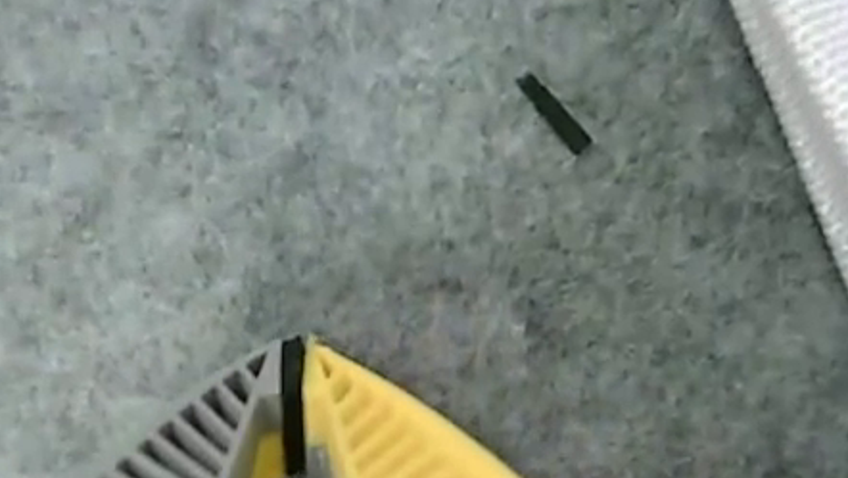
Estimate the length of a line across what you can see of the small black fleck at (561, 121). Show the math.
True size ≈ 1.3 cm
Edge pixels: (523, 76), (585, 149)
Apparent size = sqrt((585 - 523)^2 + (149 - 76)^2) = 96 px
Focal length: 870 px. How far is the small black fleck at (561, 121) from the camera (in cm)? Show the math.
Distance = focal length * true size / apparent size = 870 * 1.3 / 96 = 11.8 cm
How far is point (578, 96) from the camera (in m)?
0.117
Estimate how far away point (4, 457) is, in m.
0.121
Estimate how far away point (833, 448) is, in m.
0.120
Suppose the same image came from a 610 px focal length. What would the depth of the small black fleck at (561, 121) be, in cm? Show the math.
Distance = focal length * true size / apparent size = 610 * 1.3 / 96 = 8.3 cm
